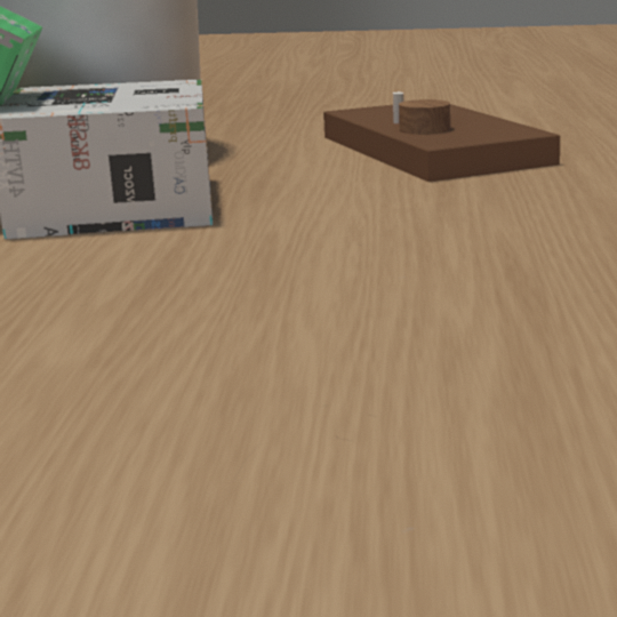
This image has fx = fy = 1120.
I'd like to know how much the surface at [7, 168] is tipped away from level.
Roughly 90 deg.

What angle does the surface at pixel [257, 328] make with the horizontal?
Roughly 0 deg.

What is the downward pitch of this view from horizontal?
Roughly 19 deg.

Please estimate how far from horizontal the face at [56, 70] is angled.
Roughly 88 deg.

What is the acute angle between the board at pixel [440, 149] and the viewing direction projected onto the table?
Roughly 20 deg.

